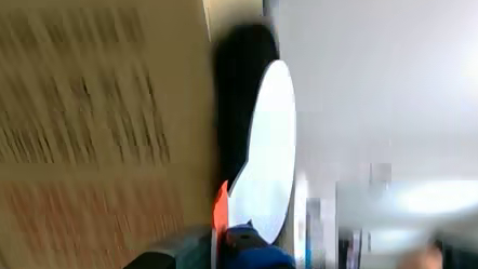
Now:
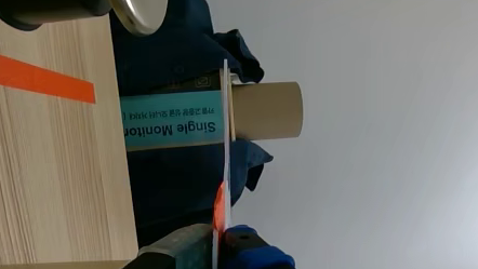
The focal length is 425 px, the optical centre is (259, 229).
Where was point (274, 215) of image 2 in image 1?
[322, 1]
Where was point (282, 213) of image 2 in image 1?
out of view
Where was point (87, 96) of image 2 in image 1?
out of view
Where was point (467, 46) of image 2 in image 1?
out of view
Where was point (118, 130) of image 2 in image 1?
out of view
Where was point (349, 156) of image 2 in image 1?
out of view
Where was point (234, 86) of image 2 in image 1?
out of view
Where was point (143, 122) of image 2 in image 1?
out of view
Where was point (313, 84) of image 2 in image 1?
out of view
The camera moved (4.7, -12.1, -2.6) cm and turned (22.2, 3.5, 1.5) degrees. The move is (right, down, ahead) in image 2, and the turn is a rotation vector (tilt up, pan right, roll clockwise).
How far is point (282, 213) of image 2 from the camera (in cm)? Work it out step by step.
Same point in image 1: out of view, so can't triangulate
Depth ≈ 155.5 cm
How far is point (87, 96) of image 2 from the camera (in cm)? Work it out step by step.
Same point in image 1: out of view, so can't triangulate
Depth ≈ 39.5 cm
